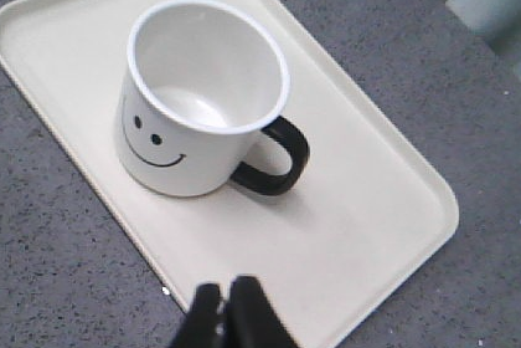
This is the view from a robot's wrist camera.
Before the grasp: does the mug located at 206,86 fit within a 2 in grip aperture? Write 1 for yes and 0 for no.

0

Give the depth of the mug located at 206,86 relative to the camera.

40.6 cm

